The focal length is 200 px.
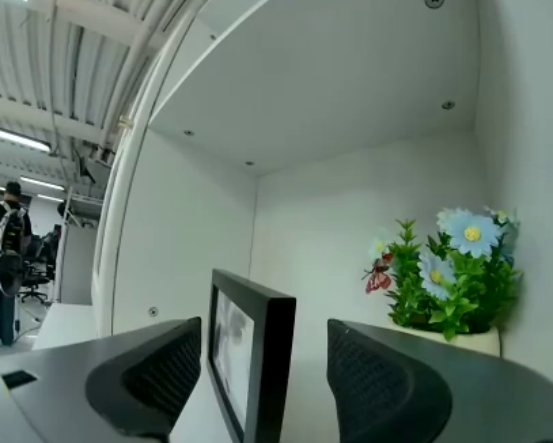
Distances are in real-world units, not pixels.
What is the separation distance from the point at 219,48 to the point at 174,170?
0.200m

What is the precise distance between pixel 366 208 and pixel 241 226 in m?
0.229

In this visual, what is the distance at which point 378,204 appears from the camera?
267 mm

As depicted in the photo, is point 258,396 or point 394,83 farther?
point 394,83

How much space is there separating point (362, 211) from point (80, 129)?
348.9cm

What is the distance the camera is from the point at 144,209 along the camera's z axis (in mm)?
258

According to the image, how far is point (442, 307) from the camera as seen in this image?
11.9cm

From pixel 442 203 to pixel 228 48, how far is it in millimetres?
284

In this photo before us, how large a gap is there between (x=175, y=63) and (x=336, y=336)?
455 mm

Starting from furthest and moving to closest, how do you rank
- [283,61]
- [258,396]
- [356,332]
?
[283,61], [258,396], [356,332]

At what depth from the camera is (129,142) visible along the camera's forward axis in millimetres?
247

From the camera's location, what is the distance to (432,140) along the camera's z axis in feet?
0.746

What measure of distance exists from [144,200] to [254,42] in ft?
0.790

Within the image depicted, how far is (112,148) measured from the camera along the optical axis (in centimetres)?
206.9

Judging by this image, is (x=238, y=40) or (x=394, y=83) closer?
(x=238, y=40)

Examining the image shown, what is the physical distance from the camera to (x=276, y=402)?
0.096 metres

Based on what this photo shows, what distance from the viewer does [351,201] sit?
29.3 cm

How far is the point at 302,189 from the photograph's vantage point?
35.4 centimetres

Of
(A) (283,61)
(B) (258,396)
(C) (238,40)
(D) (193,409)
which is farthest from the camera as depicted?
(D) (193,409)

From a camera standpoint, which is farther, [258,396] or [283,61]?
[283,61]

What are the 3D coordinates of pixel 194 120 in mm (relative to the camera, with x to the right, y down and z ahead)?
(-111, -140, 253)

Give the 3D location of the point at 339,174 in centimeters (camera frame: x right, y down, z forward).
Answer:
(9.9, -7.4, 31.3)

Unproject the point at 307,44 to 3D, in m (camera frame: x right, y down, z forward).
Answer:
(0.029, -0.152, 0.144)
